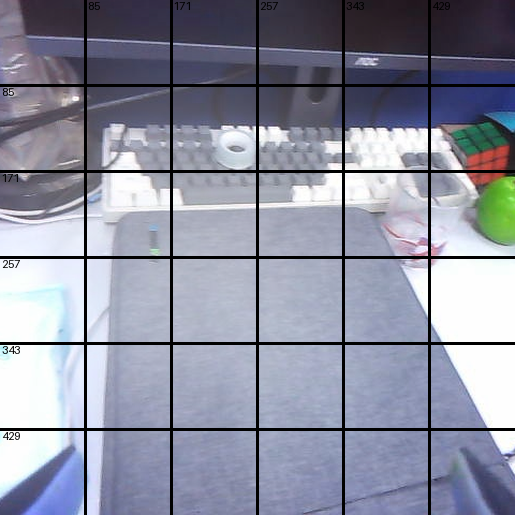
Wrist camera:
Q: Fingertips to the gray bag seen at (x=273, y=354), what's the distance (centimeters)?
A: ~29.8 centimeters
